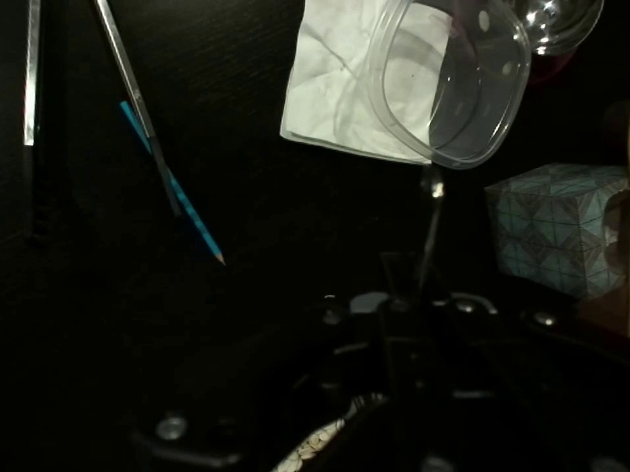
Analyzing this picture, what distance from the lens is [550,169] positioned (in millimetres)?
575

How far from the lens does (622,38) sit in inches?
23.67

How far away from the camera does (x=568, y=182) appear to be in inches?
19.67

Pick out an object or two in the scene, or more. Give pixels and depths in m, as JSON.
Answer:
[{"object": "tissue box", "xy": [546, 222], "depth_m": 0.493}, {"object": "blue pencil", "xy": [192, 212], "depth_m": 0.456}]

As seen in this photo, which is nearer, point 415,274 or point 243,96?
point 415,274

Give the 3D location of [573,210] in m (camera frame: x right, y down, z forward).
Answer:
(0.244, -0.025, 0.455)

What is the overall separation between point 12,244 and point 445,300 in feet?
1.314

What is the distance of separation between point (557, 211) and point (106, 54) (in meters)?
0.441

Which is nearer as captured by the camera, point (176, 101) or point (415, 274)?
point (415, 274)

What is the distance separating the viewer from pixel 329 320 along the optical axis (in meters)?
0.119

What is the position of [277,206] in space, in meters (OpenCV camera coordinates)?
(-0.038, -0.030, 0.488)

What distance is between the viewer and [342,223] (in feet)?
1.693

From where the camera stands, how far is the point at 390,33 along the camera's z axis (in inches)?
19.39

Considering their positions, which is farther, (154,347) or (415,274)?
(154,347)

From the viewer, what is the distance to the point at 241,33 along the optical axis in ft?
1.467

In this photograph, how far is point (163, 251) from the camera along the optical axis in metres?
0.455

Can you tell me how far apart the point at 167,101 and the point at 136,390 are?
0.277 metres

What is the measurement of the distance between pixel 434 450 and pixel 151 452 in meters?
0.046
